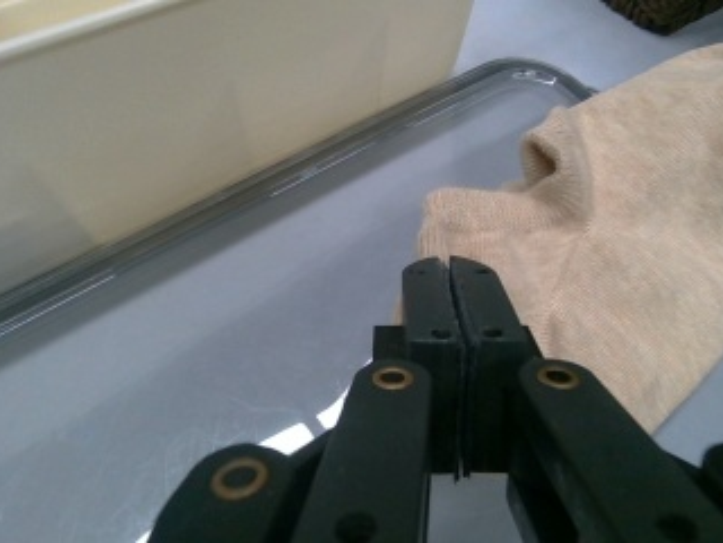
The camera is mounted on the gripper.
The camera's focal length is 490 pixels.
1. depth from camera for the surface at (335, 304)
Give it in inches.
The depth is 6.4 inches.
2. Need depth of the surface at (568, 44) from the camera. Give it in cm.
23.4 centimetres.
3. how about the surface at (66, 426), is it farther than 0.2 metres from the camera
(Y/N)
N.
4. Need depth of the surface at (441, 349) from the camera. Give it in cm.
It's roughly 7.7 centimetres from the lens.
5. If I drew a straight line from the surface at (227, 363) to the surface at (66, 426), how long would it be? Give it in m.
Estimated: 0.046 metres.
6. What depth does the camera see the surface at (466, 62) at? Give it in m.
I'd say 0.225 metres.
